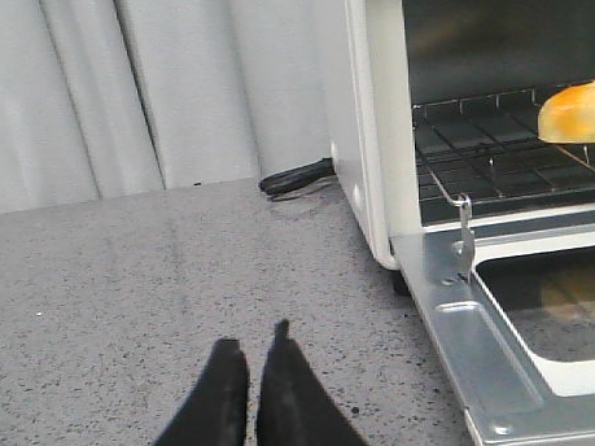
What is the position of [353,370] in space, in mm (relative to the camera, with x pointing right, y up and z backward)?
(27, -71, -317)

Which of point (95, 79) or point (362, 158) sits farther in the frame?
point (95, 79)

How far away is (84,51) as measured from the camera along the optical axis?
0.64 m

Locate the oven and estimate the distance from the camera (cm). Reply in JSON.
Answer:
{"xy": [359, 88], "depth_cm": 31.8}

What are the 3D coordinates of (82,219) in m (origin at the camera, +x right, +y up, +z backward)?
(-0.210, 0.003, -0.612)

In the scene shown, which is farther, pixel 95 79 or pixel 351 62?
pixel 95 79

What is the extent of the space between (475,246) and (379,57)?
0.11m

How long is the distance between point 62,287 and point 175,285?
0.306ft

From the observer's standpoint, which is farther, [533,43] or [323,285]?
[533,43]

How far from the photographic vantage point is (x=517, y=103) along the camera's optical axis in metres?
0.54

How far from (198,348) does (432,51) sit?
0.32 metres

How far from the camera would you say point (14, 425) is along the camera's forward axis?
308 millimetres

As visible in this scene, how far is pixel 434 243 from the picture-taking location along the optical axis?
1.123 ft

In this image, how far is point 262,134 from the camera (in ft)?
2.25

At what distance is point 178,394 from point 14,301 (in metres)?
0.20

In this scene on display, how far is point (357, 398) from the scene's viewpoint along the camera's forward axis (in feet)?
0.97

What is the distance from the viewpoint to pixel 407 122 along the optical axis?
324 mm

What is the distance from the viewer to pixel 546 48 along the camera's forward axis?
53.0 centimetres

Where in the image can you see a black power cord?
(296, 180)
